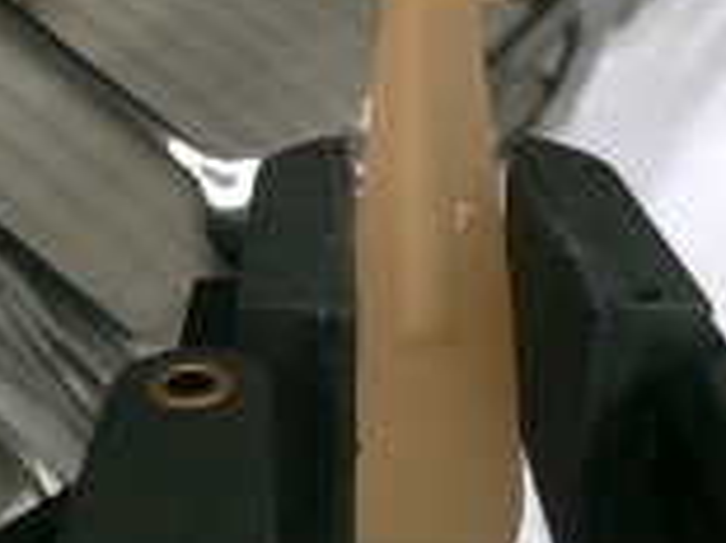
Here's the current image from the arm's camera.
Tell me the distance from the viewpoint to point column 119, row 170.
about 0.239 m
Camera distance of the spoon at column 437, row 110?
about 0.097 m
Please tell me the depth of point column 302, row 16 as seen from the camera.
about 0.272 m
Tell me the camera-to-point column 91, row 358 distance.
about 0.150 m
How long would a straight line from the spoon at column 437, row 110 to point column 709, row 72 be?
about 0.207 m
